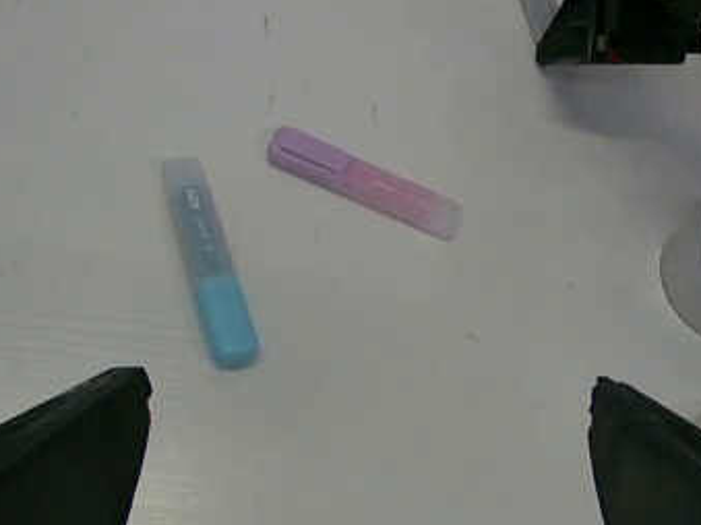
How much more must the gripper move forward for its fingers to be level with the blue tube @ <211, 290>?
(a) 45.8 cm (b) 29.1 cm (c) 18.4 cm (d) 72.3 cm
(c)
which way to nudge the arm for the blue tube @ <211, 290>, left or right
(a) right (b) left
(b)
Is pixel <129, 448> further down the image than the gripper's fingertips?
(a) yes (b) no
(a)
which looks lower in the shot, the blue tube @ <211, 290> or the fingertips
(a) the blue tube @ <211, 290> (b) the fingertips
(b)
